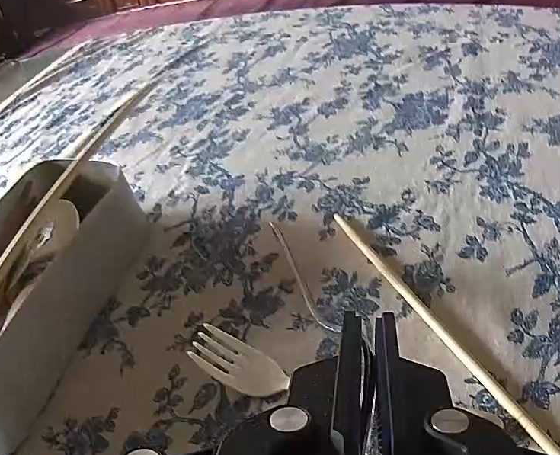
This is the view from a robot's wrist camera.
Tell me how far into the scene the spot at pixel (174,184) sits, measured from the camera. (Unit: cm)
It's about 37.3 centimetres away.
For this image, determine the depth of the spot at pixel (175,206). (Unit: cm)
I'd say 35.2 centimetres.
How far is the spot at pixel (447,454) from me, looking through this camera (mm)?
About 71 millimetres from the camera.
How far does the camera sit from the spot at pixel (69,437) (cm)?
Roughly 22.6 centimetres.
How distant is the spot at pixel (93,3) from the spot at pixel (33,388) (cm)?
Just about 175.2 centimetres.
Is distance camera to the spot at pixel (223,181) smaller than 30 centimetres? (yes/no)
no
